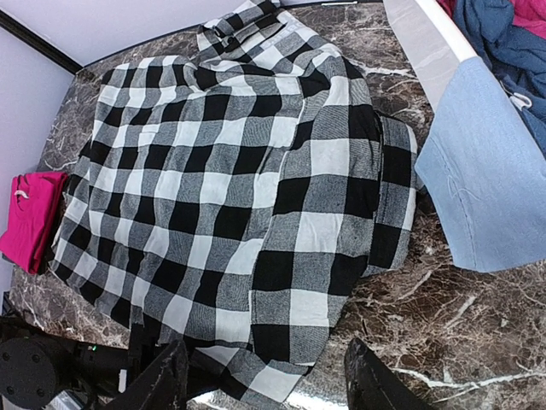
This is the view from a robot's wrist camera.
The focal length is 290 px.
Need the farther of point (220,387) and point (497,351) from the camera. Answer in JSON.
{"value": "point (220,387)"}

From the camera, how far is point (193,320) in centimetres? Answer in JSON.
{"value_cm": 31.5}

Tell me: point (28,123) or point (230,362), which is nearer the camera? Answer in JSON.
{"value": "point (230,362)"}

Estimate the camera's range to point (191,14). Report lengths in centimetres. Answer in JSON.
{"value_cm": 49.5}

